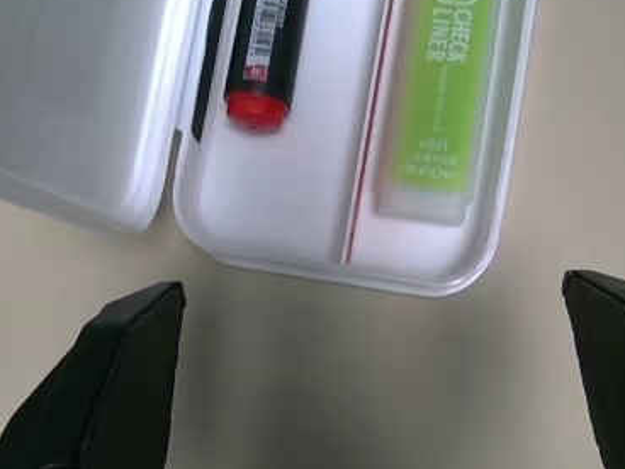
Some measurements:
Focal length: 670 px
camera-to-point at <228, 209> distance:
18.6 centimetres
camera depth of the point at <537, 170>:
18.3 centimetres
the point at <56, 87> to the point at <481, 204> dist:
10.8 centimetres
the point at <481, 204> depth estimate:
18.0 centimetres
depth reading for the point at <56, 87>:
13.2 centimetres
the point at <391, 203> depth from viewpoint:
17.9 centimetres
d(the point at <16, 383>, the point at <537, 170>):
15.6 centimetres
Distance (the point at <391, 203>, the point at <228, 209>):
4.5 centimetres
